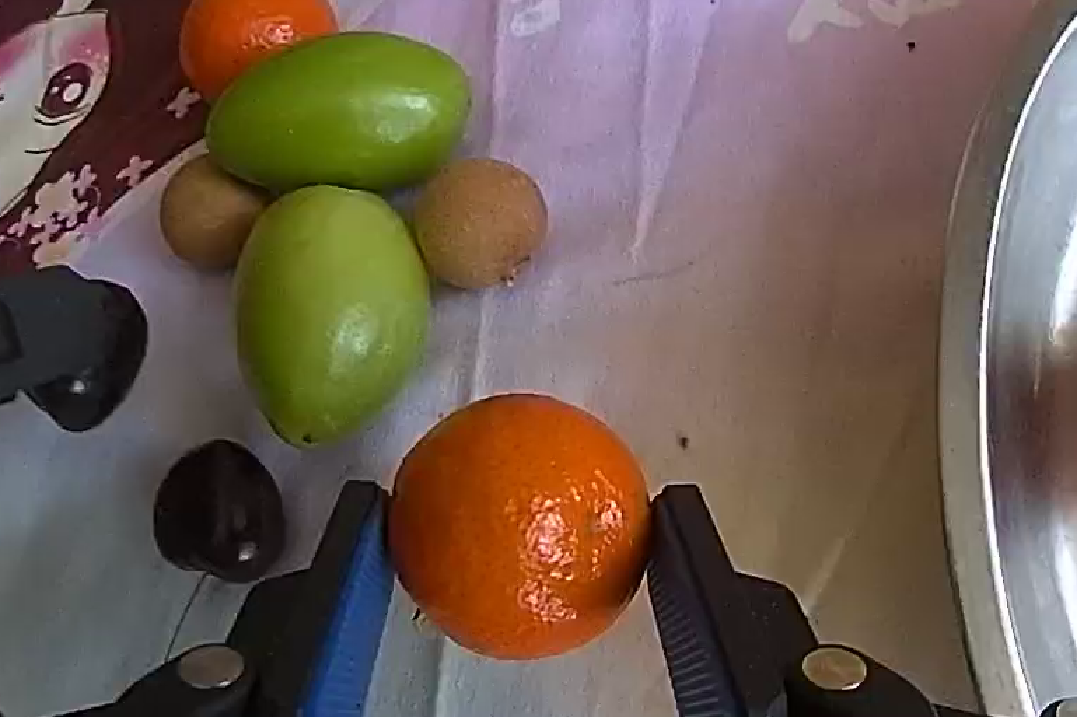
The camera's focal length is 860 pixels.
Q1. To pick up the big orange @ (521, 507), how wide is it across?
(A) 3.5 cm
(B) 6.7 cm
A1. A

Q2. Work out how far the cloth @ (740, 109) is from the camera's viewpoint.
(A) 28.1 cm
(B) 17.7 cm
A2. B

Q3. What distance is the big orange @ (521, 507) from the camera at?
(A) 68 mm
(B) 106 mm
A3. B

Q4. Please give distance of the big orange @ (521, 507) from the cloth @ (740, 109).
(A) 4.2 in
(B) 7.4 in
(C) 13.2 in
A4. A

